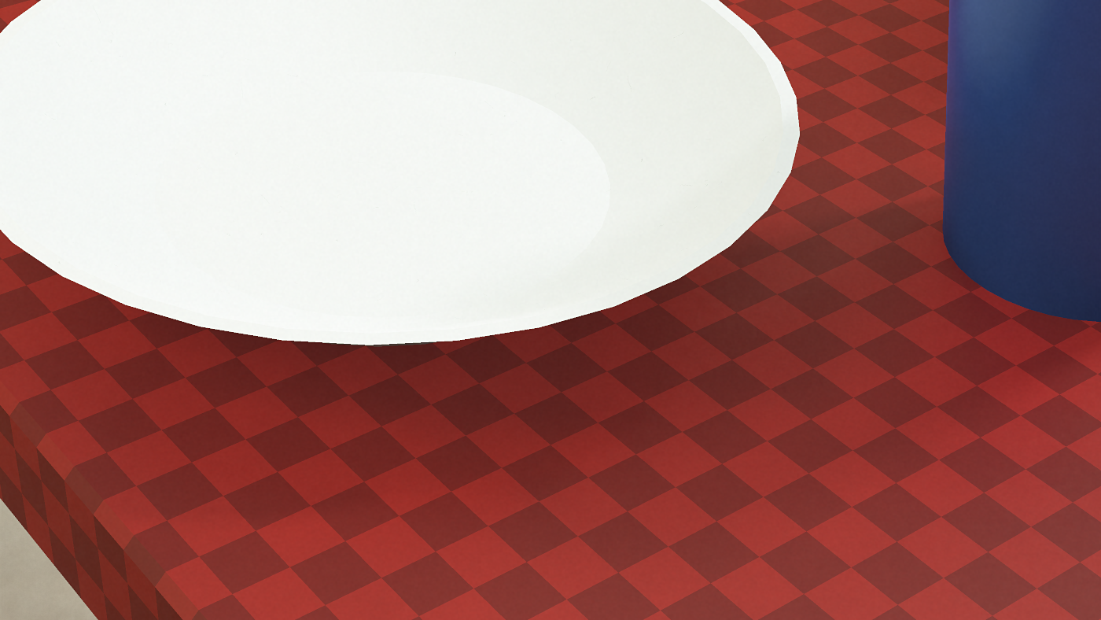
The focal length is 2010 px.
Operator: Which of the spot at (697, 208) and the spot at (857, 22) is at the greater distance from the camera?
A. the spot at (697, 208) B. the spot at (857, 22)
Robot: B
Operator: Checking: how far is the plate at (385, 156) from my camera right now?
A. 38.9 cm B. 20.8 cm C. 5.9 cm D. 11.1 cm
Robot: A
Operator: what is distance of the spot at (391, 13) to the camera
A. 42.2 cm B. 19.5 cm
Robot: A
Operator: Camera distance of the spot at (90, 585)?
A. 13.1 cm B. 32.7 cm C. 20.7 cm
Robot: B
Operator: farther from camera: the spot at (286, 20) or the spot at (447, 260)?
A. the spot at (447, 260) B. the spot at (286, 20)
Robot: B
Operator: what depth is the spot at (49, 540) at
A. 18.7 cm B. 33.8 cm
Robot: B
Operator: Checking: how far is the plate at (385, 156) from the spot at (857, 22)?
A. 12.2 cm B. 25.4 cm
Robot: A
